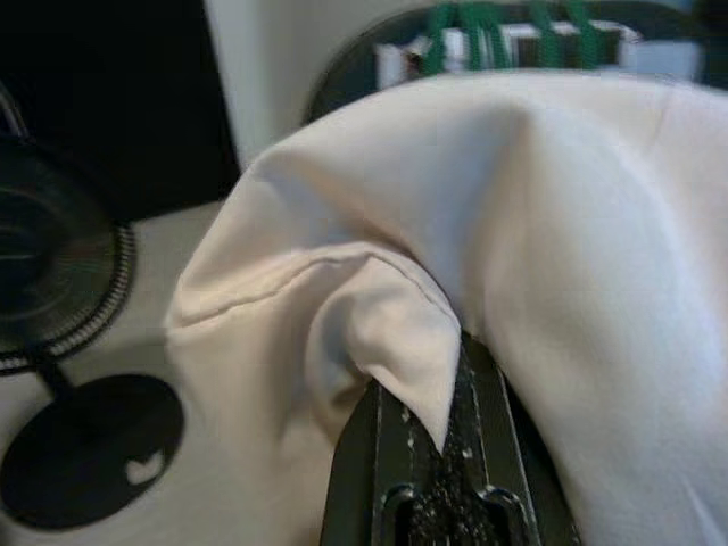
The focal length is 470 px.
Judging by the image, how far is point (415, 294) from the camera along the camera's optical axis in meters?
0.082

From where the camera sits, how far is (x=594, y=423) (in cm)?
6.2

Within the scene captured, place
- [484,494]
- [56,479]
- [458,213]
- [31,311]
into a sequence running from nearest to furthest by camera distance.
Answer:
[484,494], [458,213], [31,311], [56,479]

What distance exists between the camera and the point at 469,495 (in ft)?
0.201

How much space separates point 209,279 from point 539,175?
2.83 inches

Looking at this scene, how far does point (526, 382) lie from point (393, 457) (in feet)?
0.076

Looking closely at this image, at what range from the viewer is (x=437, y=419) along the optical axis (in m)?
0.068

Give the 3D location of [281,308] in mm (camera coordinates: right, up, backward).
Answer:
(-18, -7, -95)

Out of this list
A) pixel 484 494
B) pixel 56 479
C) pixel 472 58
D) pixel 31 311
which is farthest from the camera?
pixel 56 479

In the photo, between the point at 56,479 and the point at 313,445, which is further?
the point at 56,479

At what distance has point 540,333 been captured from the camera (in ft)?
0.227

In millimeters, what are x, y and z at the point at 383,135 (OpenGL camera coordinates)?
(3, 25, -85)

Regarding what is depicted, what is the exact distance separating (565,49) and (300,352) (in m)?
0.397

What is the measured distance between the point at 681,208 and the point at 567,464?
0.140 ft

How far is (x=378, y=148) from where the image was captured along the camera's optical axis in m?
0.085

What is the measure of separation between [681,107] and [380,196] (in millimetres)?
53

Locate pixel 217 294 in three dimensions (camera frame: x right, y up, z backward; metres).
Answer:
(-0.033, -0.005, -0.101)

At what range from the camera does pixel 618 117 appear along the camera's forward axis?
3.04 inches

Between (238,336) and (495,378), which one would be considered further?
(238,336)

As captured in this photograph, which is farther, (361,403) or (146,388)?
(146,388)

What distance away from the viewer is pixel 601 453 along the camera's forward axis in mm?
61

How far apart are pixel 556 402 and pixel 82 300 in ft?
2.476

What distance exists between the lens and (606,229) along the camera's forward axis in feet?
0.210
